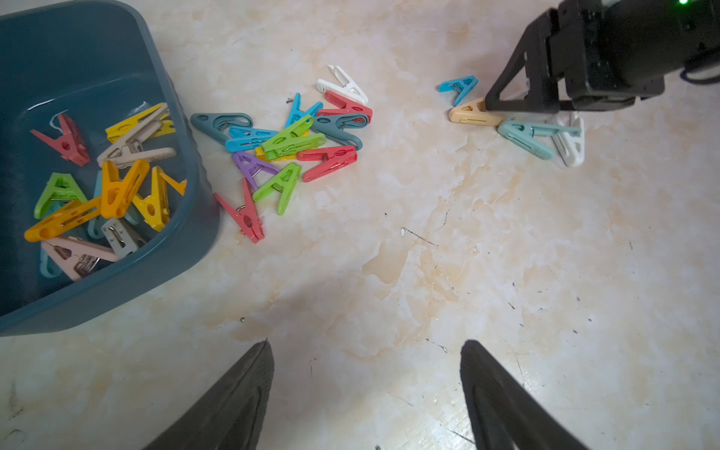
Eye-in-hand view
| the spot at <222, 428> range from camera (cm) | 6.6 |
| the spot at <593, 14> range from camera (cm) | 17.4 |
| the spot at <423, 142> range from camera (cm) | 26.2 |
